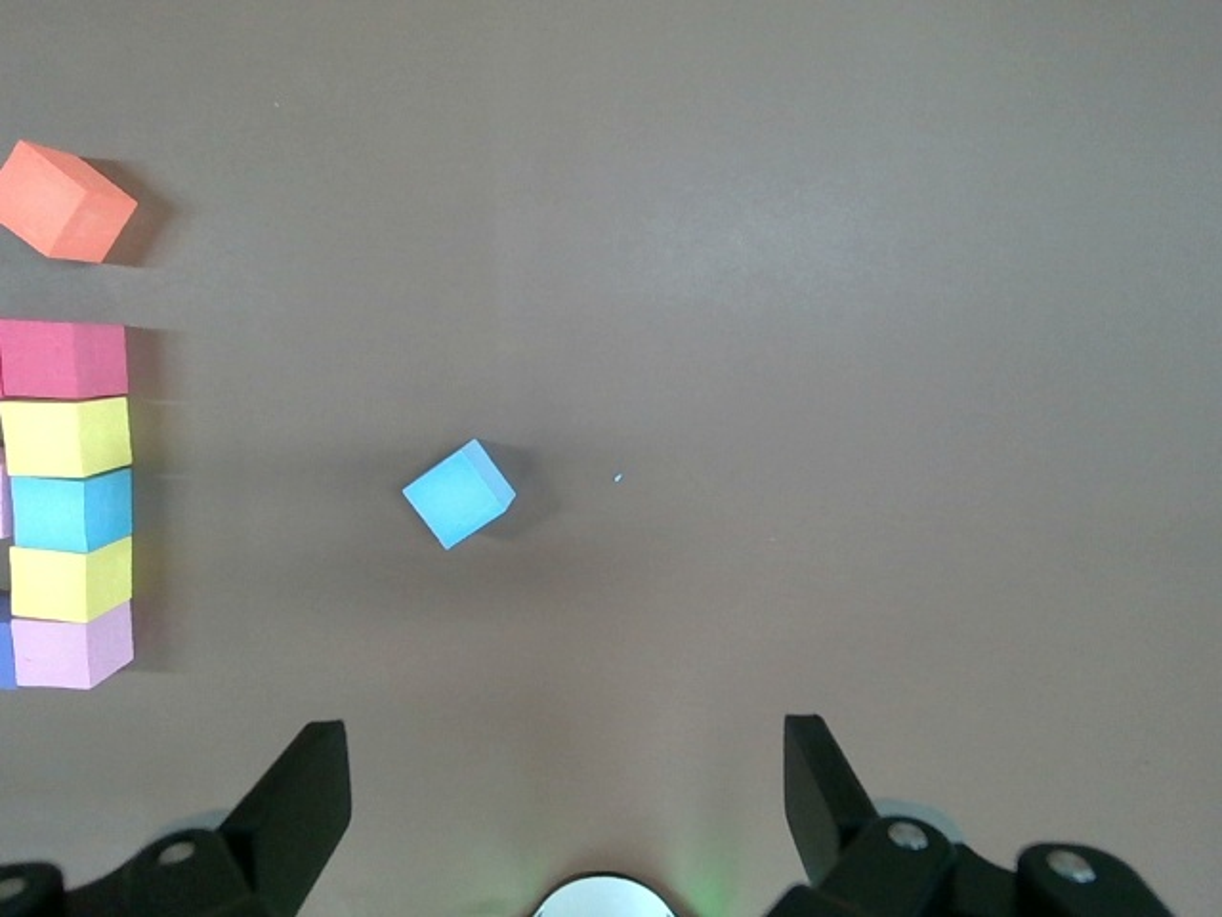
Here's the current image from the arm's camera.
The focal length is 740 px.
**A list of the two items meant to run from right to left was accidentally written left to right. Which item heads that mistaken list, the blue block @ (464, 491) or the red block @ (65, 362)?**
the red block

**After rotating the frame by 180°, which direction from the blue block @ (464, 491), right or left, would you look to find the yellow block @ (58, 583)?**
right

